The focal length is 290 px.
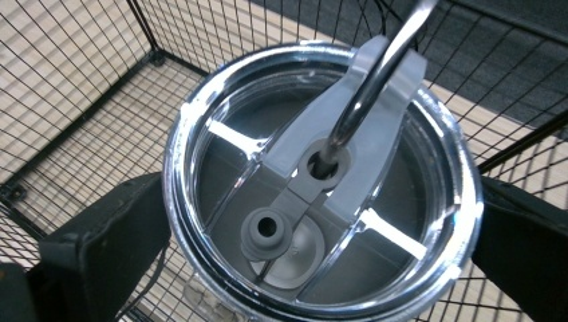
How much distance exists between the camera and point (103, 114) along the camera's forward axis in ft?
0.935

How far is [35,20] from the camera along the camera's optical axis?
33.5 centimetres

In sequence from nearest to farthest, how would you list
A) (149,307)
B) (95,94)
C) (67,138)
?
(149,307), (67,138), (95,94)

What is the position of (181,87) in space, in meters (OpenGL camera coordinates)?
(-0.105, 0.075, -0.300)

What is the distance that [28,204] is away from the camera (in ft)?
0.804

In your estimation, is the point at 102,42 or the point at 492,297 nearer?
the point at 492,297

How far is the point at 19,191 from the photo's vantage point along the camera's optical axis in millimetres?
249

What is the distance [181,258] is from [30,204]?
0.141m

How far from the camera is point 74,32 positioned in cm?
33.2

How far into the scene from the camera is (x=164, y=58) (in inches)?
12.30

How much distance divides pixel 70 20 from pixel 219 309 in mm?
363

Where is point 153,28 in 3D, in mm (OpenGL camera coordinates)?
(-151, 153, -335)

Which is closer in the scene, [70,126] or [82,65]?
[70,126]

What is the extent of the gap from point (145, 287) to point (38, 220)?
0.116 m

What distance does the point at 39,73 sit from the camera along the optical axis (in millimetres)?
307

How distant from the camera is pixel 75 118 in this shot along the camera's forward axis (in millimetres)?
282

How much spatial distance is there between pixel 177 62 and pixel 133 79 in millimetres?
49
